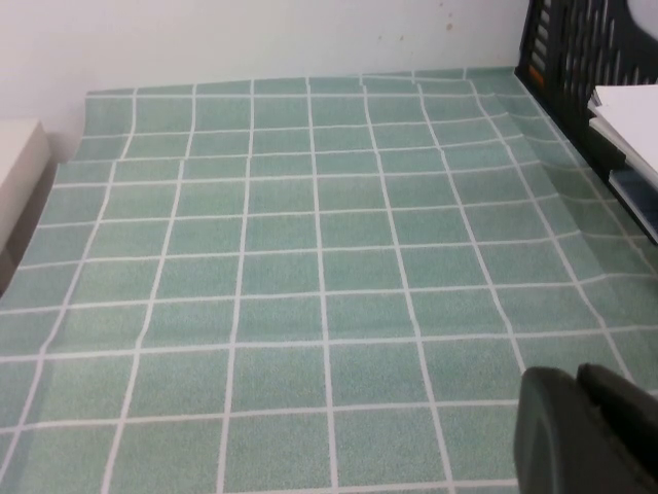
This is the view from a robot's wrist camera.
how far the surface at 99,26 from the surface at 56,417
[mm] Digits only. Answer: 350
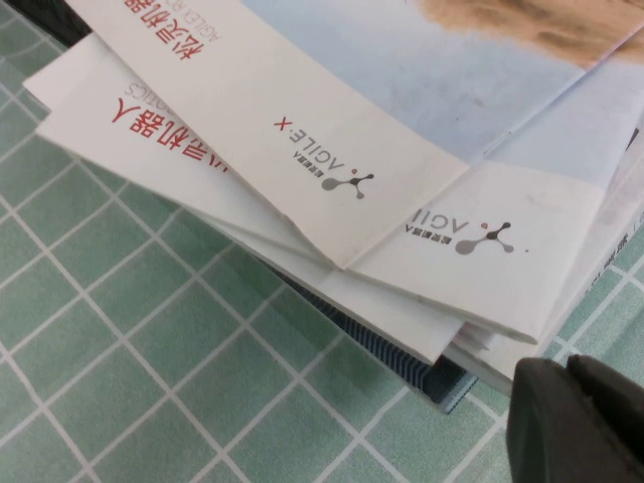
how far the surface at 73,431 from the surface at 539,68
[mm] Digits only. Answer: 265
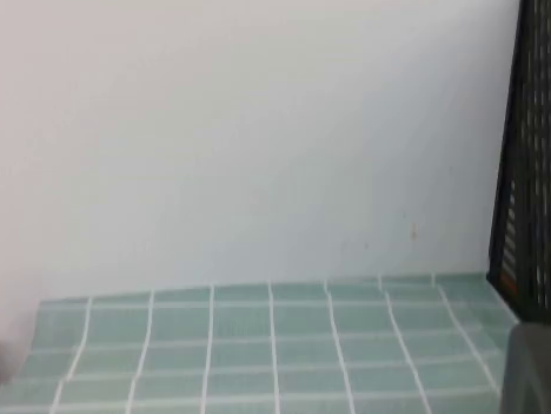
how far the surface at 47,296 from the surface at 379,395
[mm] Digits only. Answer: 293
